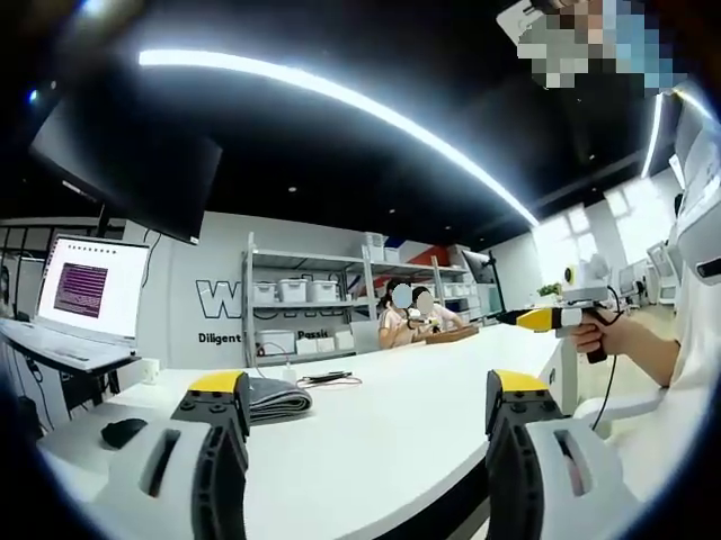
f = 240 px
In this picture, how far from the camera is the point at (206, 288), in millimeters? The depth is 2387 millimeters.
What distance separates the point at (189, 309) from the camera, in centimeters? Close to 217.2 centimeters.
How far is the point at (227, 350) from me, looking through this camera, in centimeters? Close to 236.5 centimeters.
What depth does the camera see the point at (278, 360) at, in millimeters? 2334 millimeters, roughly.
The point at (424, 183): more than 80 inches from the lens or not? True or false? true
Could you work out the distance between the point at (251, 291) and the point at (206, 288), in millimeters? Around 691 millimeters.
